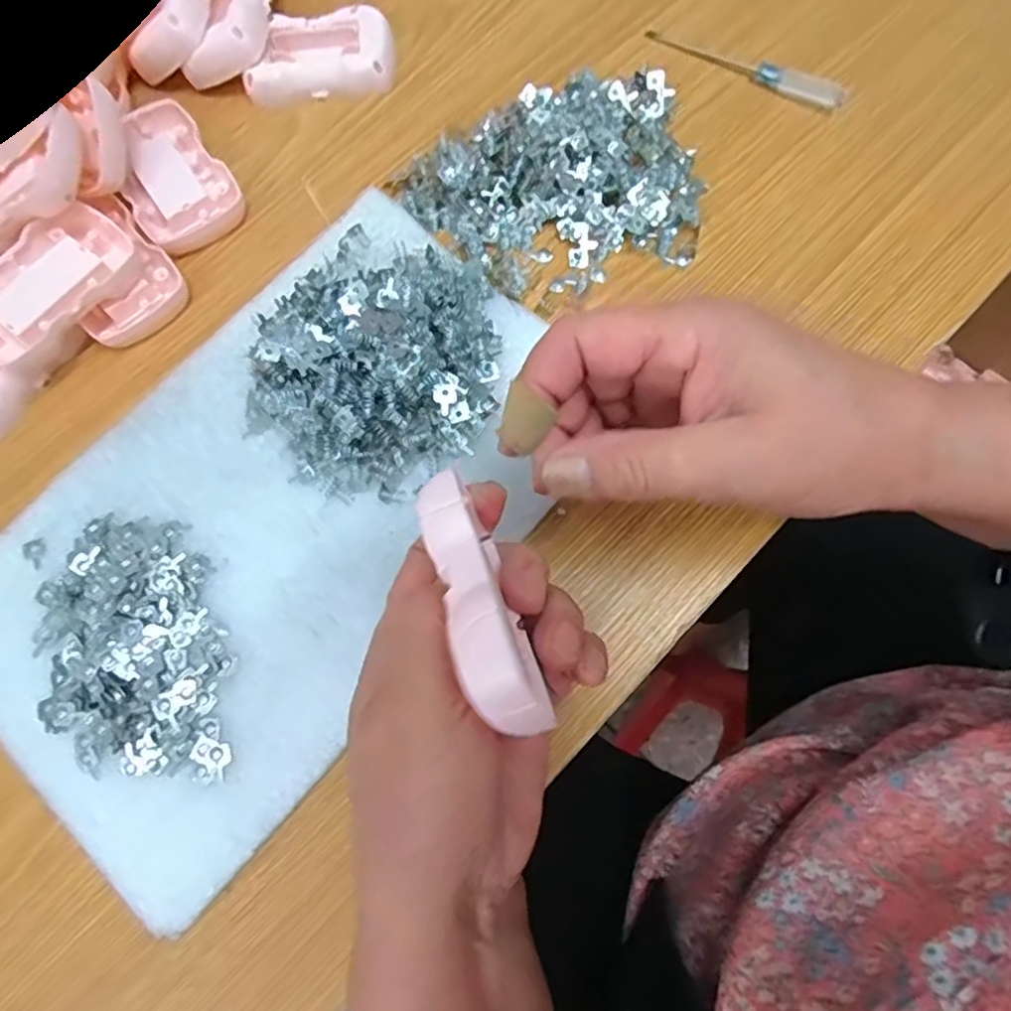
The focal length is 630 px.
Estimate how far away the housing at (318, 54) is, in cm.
35.9
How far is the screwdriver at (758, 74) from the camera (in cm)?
35.3
